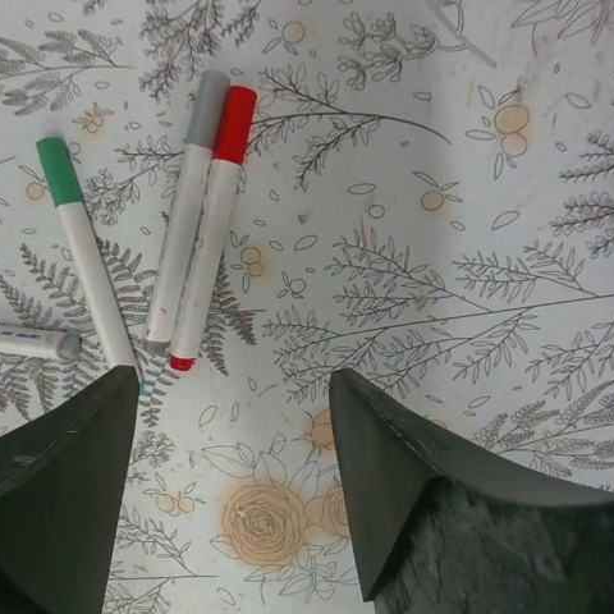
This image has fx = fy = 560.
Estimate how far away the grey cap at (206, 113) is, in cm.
23.3
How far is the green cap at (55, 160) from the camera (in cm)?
24.3
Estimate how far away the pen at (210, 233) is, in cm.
23.8
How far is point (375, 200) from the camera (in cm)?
23.0
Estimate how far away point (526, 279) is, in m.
0.223
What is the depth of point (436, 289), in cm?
23.0
